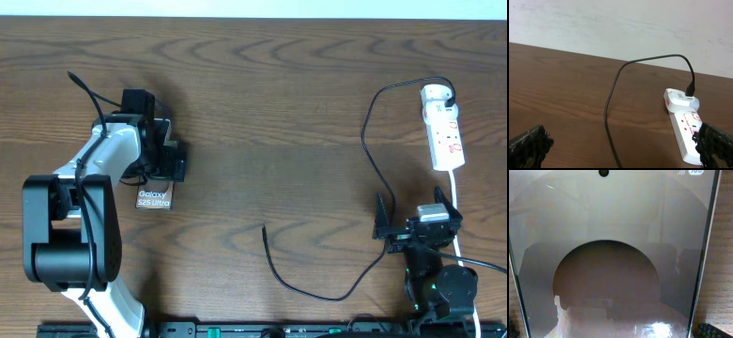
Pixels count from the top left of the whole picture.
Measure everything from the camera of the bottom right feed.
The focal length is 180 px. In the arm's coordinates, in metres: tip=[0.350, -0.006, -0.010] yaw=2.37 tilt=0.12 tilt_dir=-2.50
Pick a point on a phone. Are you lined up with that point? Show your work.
Phone: at (607, 279)
Going straight down, the gripper lands at: (609, 333)
Error right in the image ≈ -0.001 m
Error up in the image ≈ 0.031 m
Image right, in the arm's axes = (cos(yaw), sin(yaw)) = (cos(2.37), sin(2.37)) = (-0.717, 0.697)
Image up, in the arm's axes = (-sin(yaw), cos(yaw)) = (-0.697, -0.717)
Move = error right · image right + error up · image up = -0.001 · (-0.717, 0.697) + 0.031 · (-0.697, -0.717) = (-0.021, -0.023) m
Target = tip + move = (0.350, -0.006) + (-0.021, -0.023) = (0.329, -0.029) m
Distance to move = √((-0.021)² + (-0.023)²) = 0.031 m
Lined up (within 0.02 m)? 0.031 ≥ 0.02, so no
